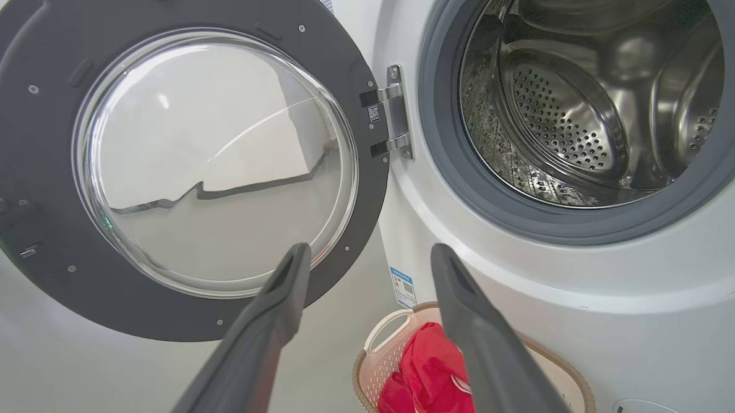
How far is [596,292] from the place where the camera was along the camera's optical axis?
0.353 metres

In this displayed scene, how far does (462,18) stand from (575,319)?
0.375m

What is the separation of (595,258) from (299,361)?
56.1 cm

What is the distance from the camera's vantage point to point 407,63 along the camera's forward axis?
394mm

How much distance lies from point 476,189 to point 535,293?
6.28 inches

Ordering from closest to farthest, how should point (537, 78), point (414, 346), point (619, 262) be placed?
point (619, 262)
point (414, 346)
point (537, 78)

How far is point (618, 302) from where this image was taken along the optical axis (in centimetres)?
33.0

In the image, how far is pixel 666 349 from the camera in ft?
0.971

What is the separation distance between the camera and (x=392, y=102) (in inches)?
15.45

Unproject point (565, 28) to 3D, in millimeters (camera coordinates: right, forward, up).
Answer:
(340, 511, 307)

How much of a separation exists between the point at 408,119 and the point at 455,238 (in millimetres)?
202

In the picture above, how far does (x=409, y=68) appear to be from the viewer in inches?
15.44

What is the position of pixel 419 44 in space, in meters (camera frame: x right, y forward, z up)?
(0.064, 0.371, 0.201)

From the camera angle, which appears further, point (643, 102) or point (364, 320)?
point (364, 320)

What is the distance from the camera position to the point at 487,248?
1.515ft

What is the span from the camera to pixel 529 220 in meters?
0.389

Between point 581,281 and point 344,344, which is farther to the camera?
point 344,344

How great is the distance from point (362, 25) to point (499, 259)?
384 millimetres

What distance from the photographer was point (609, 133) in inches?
21.40

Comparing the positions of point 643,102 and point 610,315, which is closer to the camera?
point 610,315

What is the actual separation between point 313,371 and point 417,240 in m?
0.344

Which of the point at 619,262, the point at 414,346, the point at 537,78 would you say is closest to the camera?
the point at 619,262

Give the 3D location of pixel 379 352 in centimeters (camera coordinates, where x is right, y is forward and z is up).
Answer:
(1.9, 48.9, -23.5)
